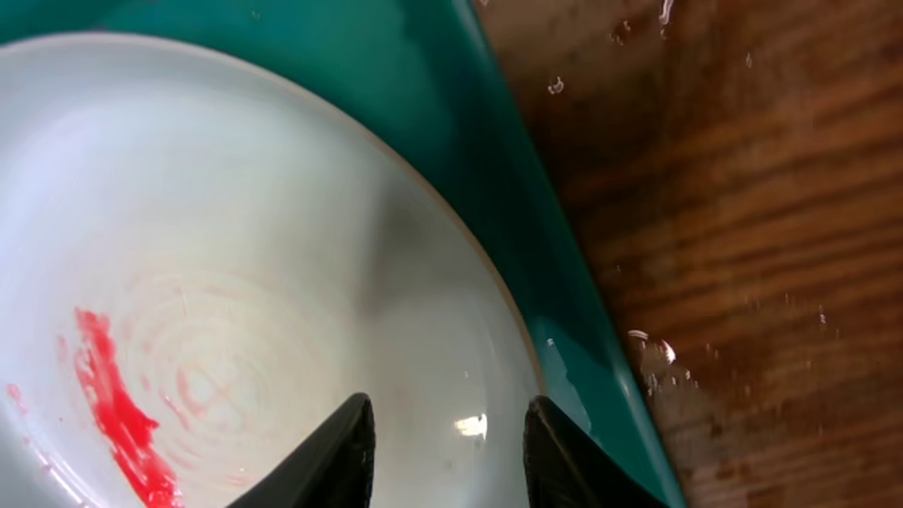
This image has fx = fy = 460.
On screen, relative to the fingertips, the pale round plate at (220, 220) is higher.
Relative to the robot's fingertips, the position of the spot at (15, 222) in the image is higher.
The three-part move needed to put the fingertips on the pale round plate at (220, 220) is 56 millimeters left, 31 millimeters up and 33 millimeters forward.
